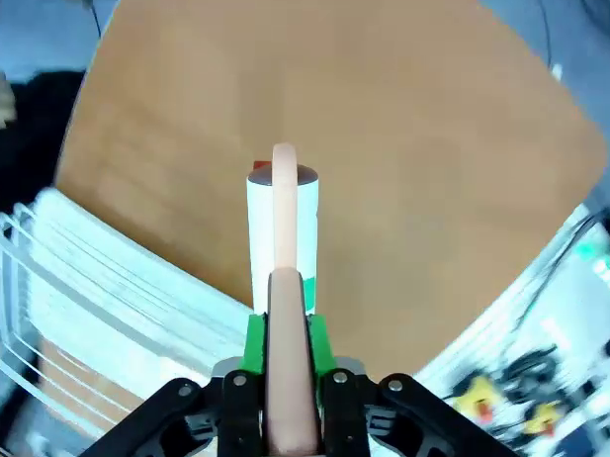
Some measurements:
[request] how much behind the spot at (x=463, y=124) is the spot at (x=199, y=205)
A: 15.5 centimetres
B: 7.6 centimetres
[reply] B: 7.6 centimetres
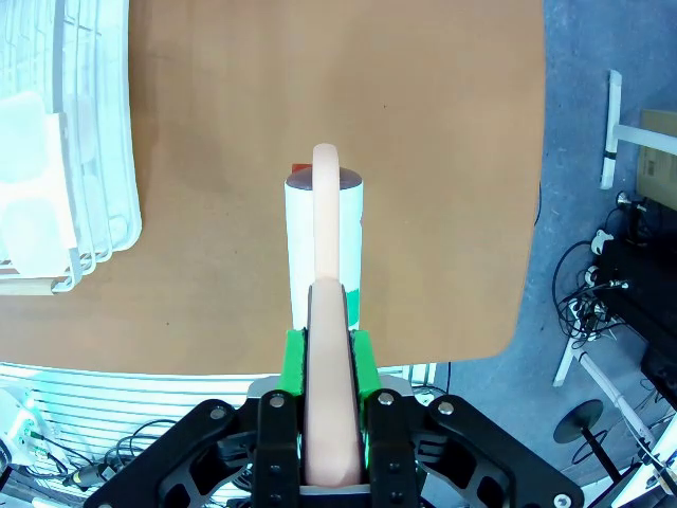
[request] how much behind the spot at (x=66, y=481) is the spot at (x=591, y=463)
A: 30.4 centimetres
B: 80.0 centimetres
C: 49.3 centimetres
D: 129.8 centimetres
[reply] D: 129.8 centimetres
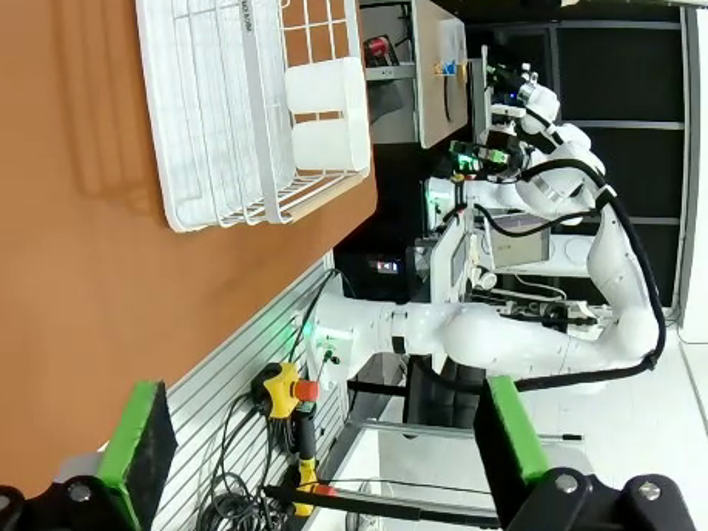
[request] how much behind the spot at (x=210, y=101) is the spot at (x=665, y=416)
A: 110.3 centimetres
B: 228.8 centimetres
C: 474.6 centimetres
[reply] B: 228.8 centimetres
